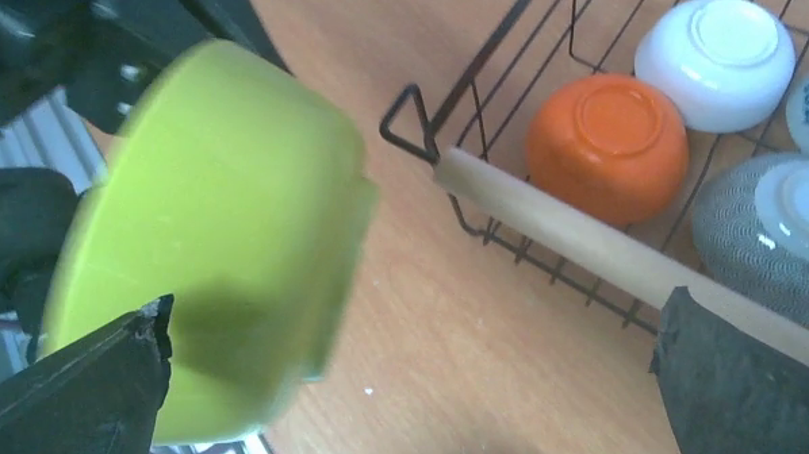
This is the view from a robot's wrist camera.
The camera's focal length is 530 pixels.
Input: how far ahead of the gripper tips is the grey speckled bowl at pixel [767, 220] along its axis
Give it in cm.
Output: 19.9 centimetres
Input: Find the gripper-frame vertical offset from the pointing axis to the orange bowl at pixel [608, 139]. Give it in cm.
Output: 7.4 centimetres down
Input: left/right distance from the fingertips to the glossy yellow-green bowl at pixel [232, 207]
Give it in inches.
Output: 1.4 inches to the left
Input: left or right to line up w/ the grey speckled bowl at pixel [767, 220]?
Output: right
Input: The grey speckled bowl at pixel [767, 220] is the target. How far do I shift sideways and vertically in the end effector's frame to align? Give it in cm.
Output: 21.6 centimetres to the right, 10.6 centimetres down
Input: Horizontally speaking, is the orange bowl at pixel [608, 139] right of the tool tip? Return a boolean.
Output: true
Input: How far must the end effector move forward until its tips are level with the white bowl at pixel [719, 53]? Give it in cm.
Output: 29.8 centimetres
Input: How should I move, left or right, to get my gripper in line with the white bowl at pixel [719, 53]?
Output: right
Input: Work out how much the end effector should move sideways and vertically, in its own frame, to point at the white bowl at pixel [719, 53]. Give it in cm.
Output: 21.8 centimetres to the right, 2.9 centimetres down
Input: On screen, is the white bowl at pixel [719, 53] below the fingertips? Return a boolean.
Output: false
